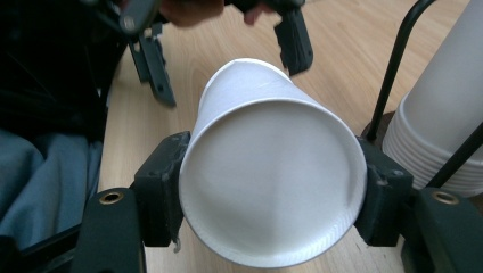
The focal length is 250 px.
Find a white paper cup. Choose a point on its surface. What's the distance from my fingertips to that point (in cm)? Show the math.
Where the fingertips would meet: at (260, 155), depth ≈ 11.2 cm
White paper cup: at (272, 173), depth ≈ 7.3 cm
Ahead = object depth - fingertip depth = 7.3 - 11.2 = -3.9 cm
Right of the fingertips ≈ 0.1 cm
Down from the fingertips ≈ 0.2 cm
Straight-line distance = √(ahead² + right² + down²) = √((-3.9)² + 0.1² + 0.2²) = 3.9 cm
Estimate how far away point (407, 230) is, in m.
0.069
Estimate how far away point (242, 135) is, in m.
0.070
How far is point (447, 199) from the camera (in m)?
0.066
